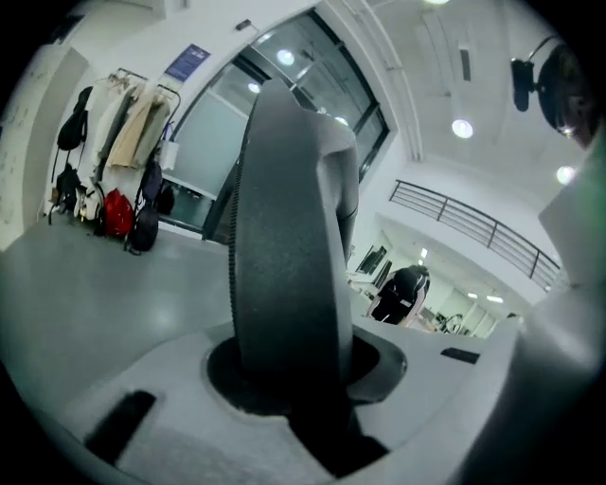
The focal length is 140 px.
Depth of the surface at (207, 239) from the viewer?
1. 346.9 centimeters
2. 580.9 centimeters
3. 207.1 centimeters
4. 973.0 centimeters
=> 3. 207.1 centimeters
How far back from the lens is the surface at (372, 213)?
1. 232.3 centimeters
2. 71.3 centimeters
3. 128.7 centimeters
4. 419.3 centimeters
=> 4. 419.3 centimeters
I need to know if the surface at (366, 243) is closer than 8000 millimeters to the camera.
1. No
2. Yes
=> 2. Yes
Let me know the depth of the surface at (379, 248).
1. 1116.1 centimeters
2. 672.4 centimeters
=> 2. 672.4 centimeters
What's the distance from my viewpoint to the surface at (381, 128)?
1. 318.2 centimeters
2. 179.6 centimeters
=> 1. 318.2 centimeters
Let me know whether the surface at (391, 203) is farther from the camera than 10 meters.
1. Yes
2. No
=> 2. No
